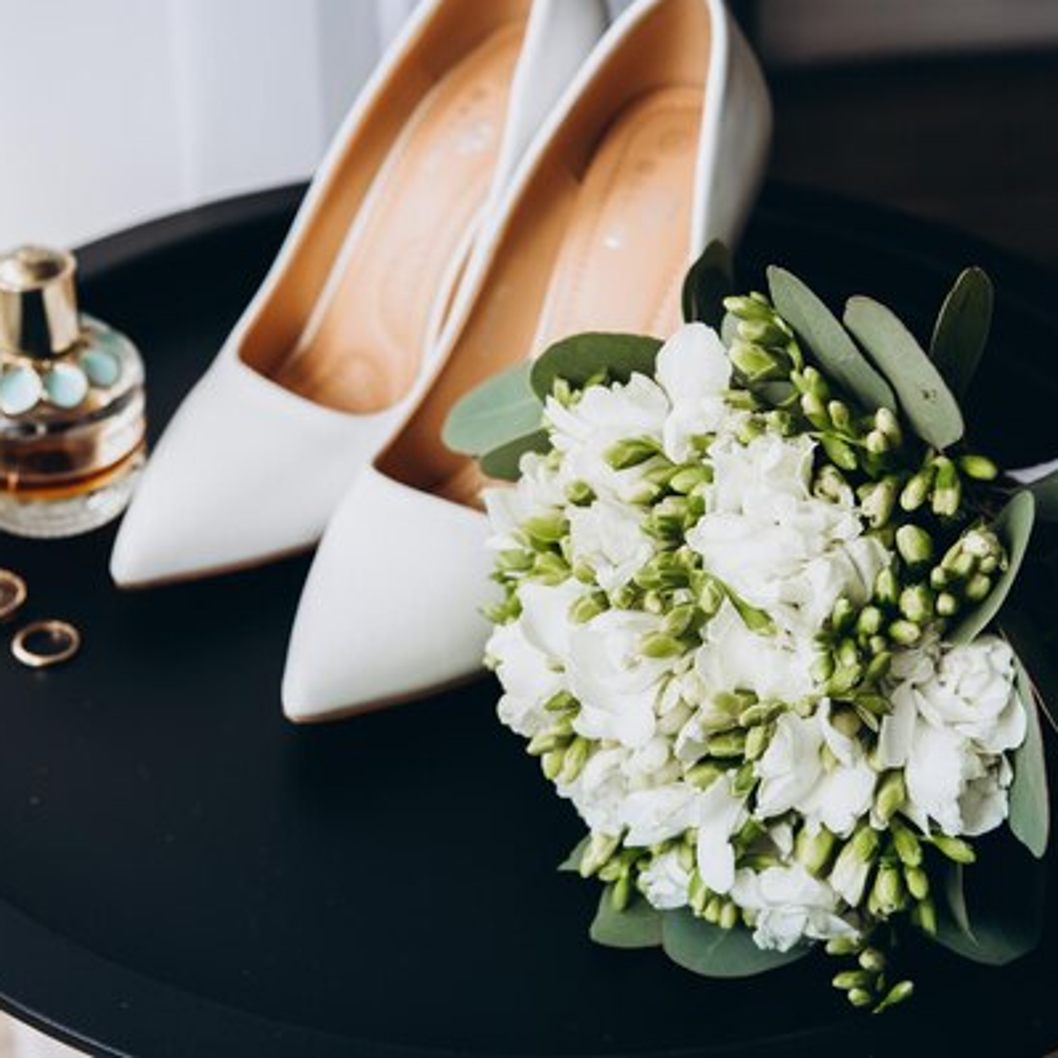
Roughly how far is the beige insole near x=621, y=237 from the perfume bottle near x=43, y=404 in the actual scene?
A: 11.4 centimetres
B: 16.5 centimetres
B
